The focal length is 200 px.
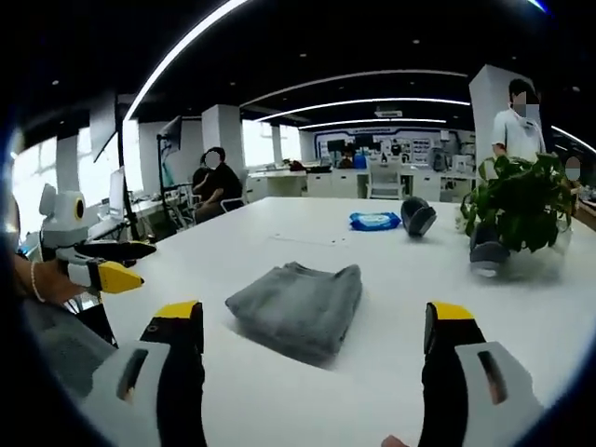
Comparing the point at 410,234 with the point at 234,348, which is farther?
the point at 410,234

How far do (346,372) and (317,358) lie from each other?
0.046 m

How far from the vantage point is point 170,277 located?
0.419 metres

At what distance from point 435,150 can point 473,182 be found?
1.046m

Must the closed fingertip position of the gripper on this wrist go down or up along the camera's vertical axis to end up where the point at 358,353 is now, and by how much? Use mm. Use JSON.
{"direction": "down", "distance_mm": 131}

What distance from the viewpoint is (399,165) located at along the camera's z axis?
253.8 cm

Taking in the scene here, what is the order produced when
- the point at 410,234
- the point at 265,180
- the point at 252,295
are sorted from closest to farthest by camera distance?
the point at 252,295 → the point at 410,234 → the point at 265,180

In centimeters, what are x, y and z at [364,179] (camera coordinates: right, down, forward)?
(84.6, -57.6, 286.8)

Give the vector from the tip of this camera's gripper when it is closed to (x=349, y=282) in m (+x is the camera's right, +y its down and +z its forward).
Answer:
(0.056, 0.052, 0.179)

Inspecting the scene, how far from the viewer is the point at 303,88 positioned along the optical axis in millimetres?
4286

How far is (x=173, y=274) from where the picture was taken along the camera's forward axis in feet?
1.417

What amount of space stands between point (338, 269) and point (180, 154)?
5.090 metres

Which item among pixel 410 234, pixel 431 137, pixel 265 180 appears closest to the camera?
pixel 410 234

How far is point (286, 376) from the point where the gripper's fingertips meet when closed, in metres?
0.165

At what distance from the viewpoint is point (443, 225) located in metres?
0.603

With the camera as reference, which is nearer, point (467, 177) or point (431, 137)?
point (467, 177)

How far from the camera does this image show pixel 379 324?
26.2 centimetres

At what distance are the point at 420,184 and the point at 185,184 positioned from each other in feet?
9.359

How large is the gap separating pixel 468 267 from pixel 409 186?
98.00 inches

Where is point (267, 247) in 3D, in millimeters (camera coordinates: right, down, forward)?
(-124, 91, 581)

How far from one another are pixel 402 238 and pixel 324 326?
42.0 cm

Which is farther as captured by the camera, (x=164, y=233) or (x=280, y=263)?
(x=164, y=233)

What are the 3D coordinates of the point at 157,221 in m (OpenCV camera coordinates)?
(-2.135, 0.056, 2.189)

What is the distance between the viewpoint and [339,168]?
3781 millimetres

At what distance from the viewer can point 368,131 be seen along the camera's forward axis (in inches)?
232.09

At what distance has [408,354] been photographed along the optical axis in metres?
0.194

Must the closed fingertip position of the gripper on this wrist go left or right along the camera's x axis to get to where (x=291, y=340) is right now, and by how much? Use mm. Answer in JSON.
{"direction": "left", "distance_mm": 35}
